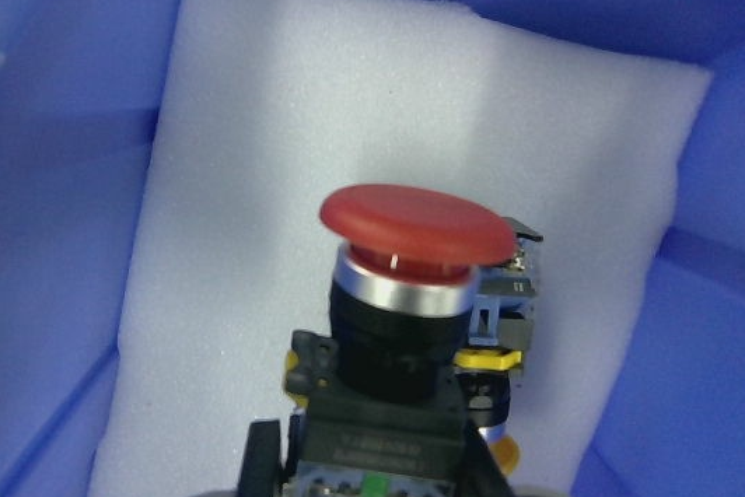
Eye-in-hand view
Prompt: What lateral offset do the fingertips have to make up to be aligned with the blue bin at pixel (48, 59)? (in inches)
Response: 2.4 inches left

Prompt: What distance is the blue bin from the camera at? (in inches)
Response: About 4.7 inches

